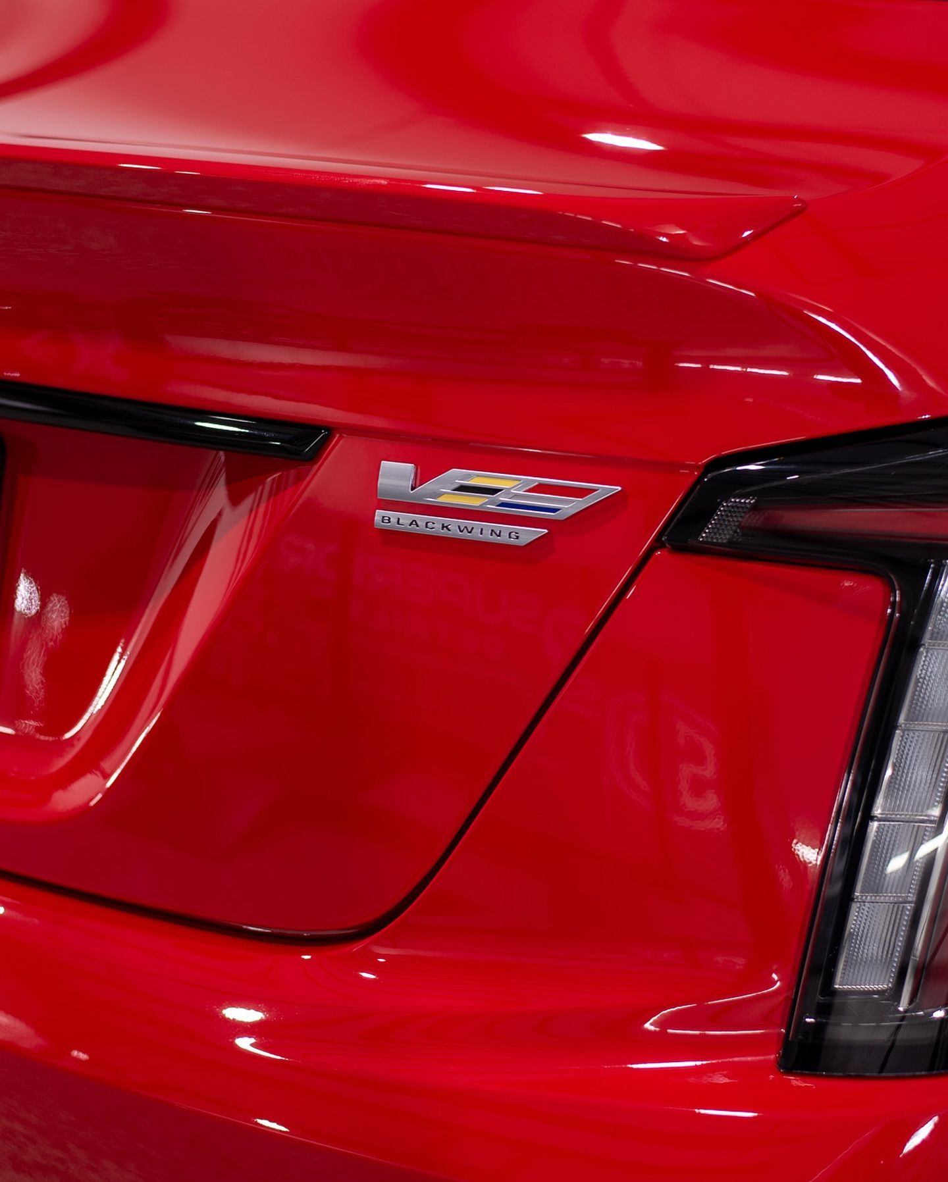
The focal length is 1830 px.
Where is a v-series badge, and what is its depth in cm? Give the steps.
Position in the image: (481, 500)
Edges: (380, 498), (618, 491)
Apparent size = √((618 - 380)² + (498 - 491)²) = 238 px
Actual size ≈ 12.8 cm
Depth = focal length · actual size / apparent size = 1830 · 12.8 / 238 = 98.4 cm
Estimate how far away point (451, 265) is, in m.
0.97
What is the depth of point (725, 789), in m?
0.97
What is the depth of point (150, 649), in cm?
109.5
